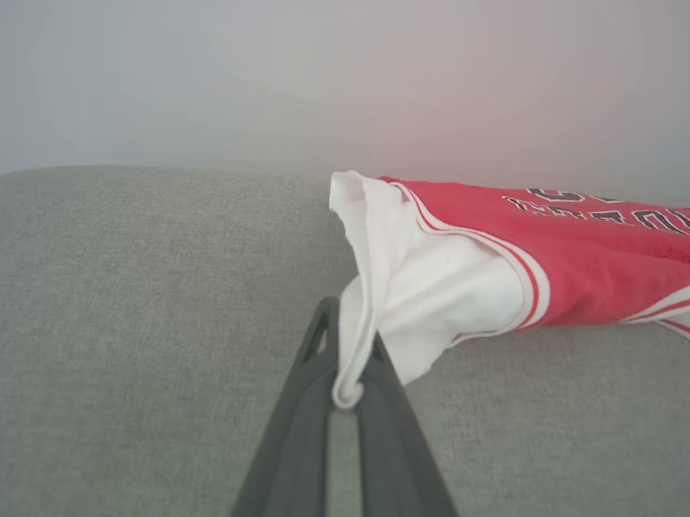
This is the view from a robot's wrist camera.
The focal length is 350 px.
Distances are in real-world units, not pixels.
Find the distance between the spot at (164, 195) and the spot at (35, 260).
=> 83 mm.
Please determine whether the spot at (164, 195) is closer to the camera than the spot at (276, 106). Reply YES or NO.
=> YES.
Kindly provide the distance between the spot at (208, 471) and the spot at (550, 401).
=> 173 mm.
Distance of the spot at (276, 106) relative to the spot at (5, 24)?
=> 262 mm.
Camera distance of the spot at (35, 260)?
=> 202 mm.
